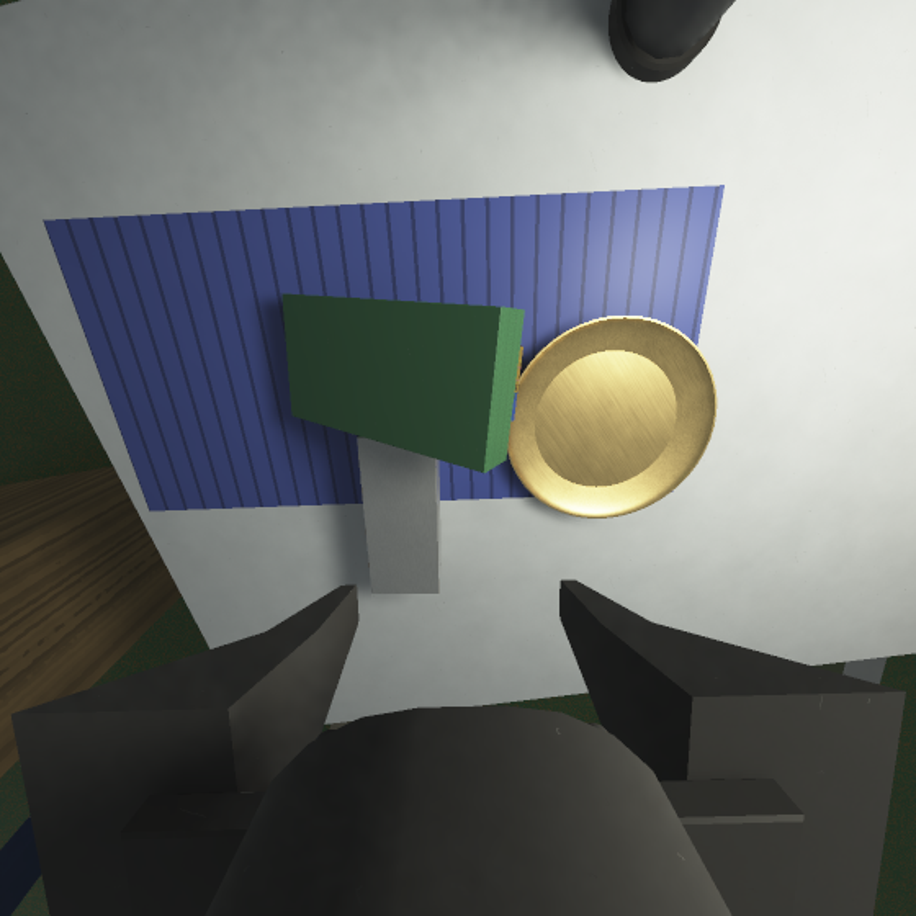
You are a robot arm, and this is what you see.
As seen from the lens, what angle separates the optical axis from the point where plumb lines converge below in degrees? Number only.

20

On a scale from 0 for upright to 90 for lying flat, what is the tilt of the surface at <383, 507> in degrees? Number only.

90

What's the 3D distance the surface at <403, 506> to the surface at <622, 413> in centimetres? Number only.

27.6

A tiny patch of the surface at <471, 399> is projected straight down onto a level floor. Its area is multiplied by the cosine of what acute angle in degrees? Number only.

32

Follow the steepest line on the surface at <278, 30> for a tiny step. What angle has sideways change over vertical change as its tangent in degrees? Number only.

90

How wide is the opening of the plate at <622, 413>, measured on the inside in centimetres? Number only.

23.4

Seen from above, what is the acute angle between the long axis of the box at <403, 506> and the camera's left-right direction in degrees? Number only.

90

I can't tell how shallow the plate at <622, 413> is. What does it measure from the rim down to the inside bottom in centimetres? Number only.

1.5

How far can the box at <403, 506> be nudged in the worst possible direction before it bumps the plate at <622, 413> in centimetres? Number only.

7.8

